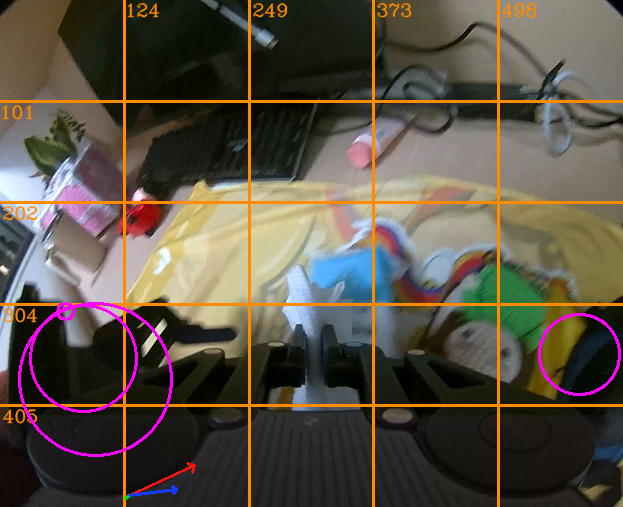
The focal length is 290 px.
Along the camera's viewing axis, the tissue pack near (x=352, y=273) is 9 inches out.
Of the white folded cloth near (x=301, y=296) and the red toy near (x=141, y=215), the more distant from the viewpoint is the red toy.
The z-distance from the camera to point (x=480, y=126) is 11 inches.
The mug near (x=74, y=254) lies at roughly 17 inches from the camera.
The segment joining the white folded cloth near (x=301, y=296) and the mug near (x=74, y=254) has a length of 21 inches.
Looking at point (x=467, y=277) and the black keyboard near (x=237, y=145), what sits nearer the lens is point (x=467, y=277).
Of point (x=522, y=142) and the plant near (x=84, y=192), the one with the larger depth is the plant near (x=84, y=192).
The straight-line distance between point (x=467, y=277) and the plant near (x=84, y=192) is 26 inches.
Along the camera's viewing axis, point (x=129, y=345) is 7 inches out.
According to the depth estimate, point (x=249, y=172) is 14 inches from the camera.
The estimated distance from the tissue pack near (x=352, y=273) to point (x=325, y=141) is 9 inches.
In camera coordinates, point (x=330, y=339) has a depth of 5 inches.
